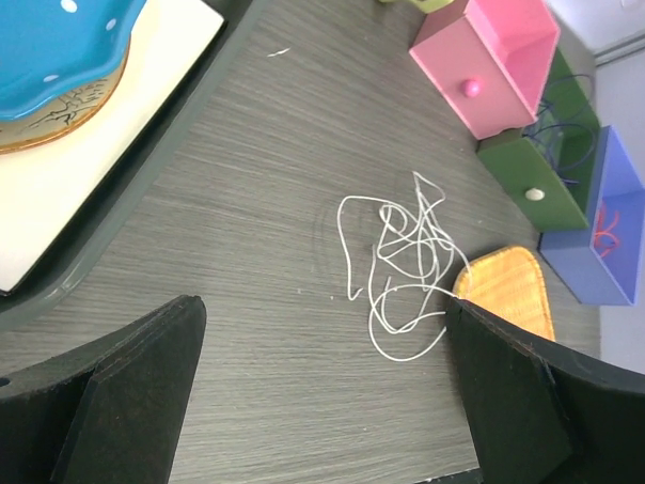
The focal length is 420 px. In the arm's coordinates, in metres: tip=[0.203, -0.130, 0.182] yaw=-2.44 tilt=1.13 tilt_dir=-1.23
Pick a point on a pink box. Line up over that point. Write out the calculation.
Pink box: pixel (484, 50)
Spot straight below the gripper: (172, 312)
Gap right in the image ≈ 0.271 m
Gap up in the image ≈ 0.263 m
Image right, in the arm's axes = (cos(yaw), sin(yaw)) = (cos(-2.44), sin(-2.44)) = (-0.764, -0.645)
Image up, in the arm's axes = (-sin(yaw), cos(yaw)) = (0.645, -0.764)
Move = gap right · image right + gap up · image up = 0.271 · (-0.764, -0.645) + 0.263 · (0.645, -0.764) = (-0.037, -0.376) m
Goal = tip + move = (0.203, -0.130) + (-0.037, -0.376) = (0.166, -0.506) m
Distance to move = √((-0.037)² + (-0.376)²) = 0.378 m
Lined up before the move (within 0.02 m)? 0.378 ≥ 0.02, so no
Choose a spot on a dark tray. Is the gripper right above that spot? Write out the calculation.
Dark tray: pixel (80, 245)
Spot straight below the gripper: (172, 312)
Gap right in the image ≈ -0.064 m
Gap up in the image ≈ 0.032 m
Image right, in the arm's axes = (cos(yaw), sin(yaw)) = (cos(-2.44), sin(-2.44)) = (-0.764, -0.645)
Image up, in the arm's axes = (-sin(yaw), cos(yaw)) = (0.645, -0.764)
Move = gap right · image right + gap up · image up = -0.064 · (-0.764, -0.645) + 0.032 · (0.645, -0.764) = (0.070, 0.017) m
Goal = tip + move = (0.203, -0.130) + (0.070, 0.017) = (0.273, -0.113) m
Distance to move = √(0.070² + 0.017²) = 0.072 m
Lined up (within 0.02 m)? 0.072 ≥ 0.02, so no
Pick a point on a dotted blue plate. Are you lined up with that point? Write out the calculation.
Dotted blue plate: pixel (53, 47)
Spot straight below the gripper: (172, 312)
Gap right in the image ≈ -0.082 m
Gap up in the image ≈ 0.123 m
Image right, in the arm's axes = (cos(yaw), sin(yaw)) = (cos(-2.44), sin(-2.44)) = (-0.764, -0.645)
Image up, in the arm's axes = (-sin(yaw), cos(yaw)) = (0.645, -0.764)
Move = gap right · image right + gap up · image up = -0.082 · (-0.764, -0.645) + 0.123 · (0.645, -0.764) = (0.142, -0.041) m
Goal = tip + move = (0.203, -0.130) + (0.142, -0.041) = (0.345, -0.171) m
Distance to move = √(0.142² + (-0.041)²) = 0.148 m
Lined up (within 0.02 m)? 0.148 ≥ 0.02, so no
